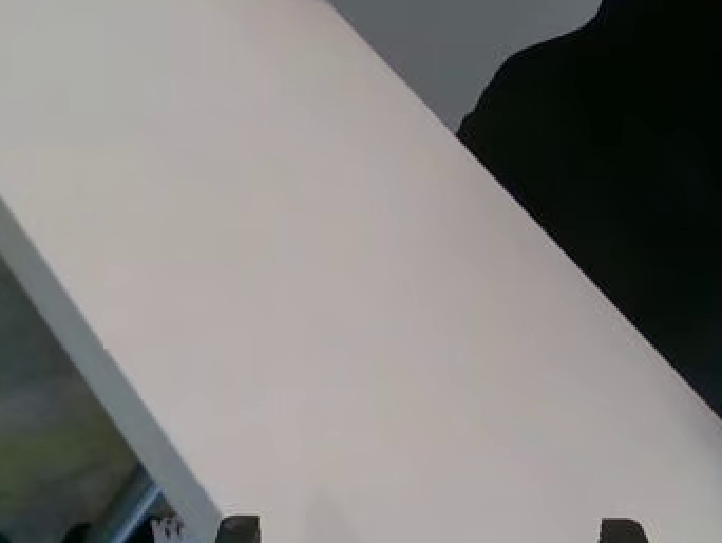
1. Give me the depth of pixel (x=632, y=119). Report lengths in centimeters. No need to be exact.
67 centimeters.
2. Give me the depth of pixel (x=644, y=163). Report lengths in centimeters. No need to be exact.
66 centimeters.
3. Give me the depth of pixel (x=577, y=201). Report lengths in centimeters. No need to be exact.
70 centimeters.
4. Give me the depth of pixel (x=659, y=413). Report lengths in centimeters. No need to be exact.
47 centimeters.
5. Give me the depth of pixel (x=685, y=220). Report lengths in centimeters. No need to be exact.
65 centimeters.
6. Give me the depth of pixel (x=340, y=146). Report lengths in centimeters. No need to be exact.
47 centimeters.
